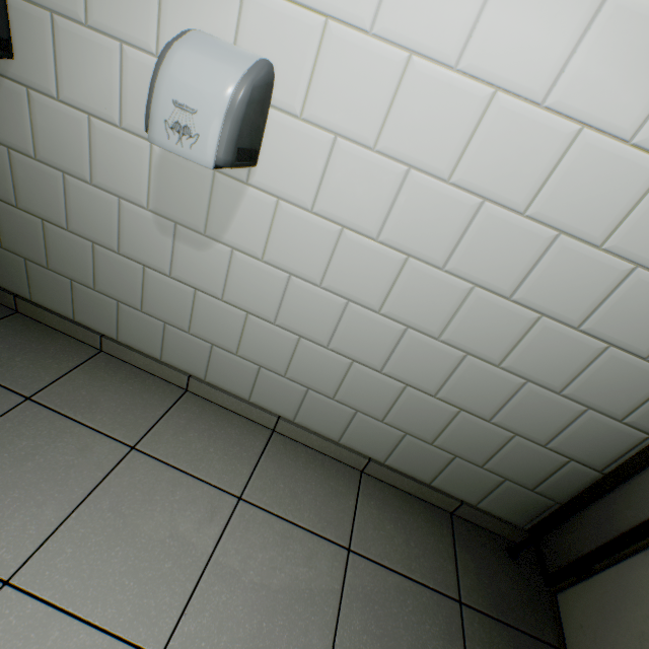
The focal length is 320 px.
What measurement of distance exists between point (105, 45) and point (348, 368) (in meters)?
1.41

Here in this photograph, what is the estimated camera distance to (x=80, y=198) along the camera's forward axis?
1335 mm

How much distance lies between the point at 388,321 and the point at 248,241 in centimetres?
62

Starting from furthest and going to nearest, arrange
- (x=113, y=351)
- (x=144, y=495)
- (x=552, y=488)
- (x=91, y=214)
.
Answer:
(x=113, y=351), (x=552, y=488), (x=91, y=214), (x=144, y=495)

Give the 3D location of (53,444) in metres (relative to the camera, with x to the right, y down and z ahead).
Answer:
(-1.07, 0.47, 1.28)

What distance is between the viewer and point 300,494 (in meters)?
1.46

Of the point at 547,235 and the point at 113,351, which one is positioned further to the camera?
the point at 113,351

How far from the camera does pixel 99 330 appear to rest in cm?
167

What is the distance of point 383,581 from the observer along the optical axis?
1296mm

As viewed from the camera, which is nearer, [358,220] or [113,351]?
[358,220]

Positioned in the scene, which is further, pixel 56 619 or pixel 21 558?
pixel 21 558

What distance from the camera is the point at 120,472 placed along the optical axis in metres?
1.28

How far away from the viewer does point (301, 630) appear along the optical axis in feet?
3.58

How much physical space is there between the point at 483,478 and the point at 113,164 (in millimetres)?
2059

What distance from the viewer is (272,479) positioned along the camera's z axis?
4.84ft

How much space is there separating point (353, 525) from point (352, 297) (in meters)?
1.01

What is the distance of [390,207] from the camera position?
1.07 meters

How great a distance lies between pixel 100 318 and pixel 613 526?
2355 mm

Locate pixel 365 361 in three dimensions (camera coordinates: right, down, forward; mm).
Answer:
(174, 157, 1376)

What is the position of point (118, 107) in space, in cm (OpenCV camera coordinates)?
(-72, -75, 113)

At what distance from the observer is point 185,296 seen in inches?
56.8

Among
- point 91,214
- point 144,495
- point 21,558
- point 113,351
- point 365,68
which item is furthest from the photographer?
point 113,351

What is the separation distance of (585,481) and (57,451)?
217cm
